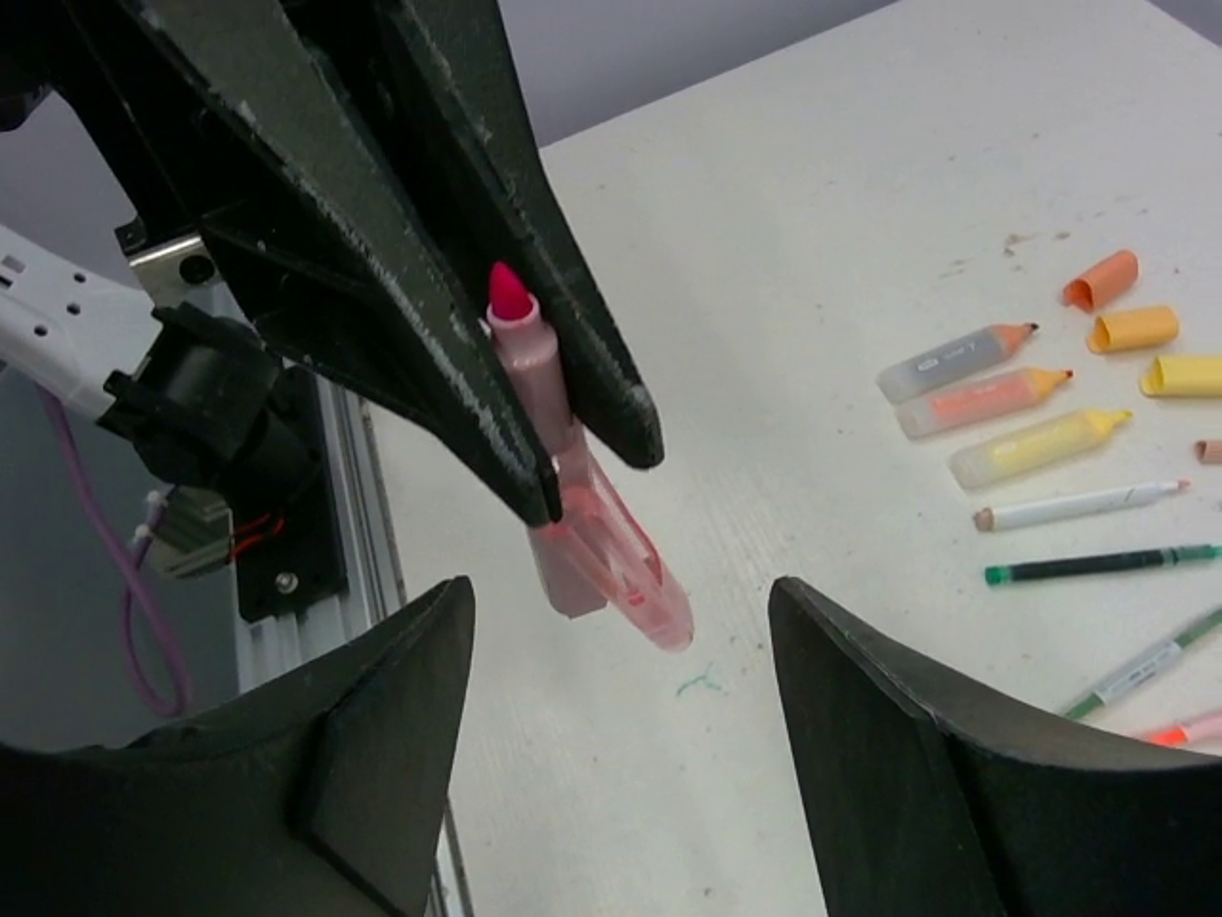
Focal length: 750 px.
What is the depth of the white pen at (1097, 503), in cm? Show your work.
Real size ≈ 11.4 cm
Edges: (974, 522), (1184, 490)
Size in pixels = √((1184 - 974)² + (522 - 490)²) = 212 px
Depth = focal length × real size / size in pixels = 750 × 11.4 / 212 = 40.3 cm
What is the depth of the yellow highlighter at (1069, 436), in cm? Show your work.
Real size ≈ 10.6 cm
Edges: (955, 476), (1132, 415)
Size in pixels = √((1132 - 955)² + (476 - 415)²) = 187 px
Depth = focal length × real size / size in pixels = 750 × 10.6 / 187 = 42.5 cm
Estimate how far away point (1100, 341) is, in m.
0.455
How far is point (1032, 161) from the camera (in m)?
0.542
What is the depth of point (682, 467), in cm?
47.5
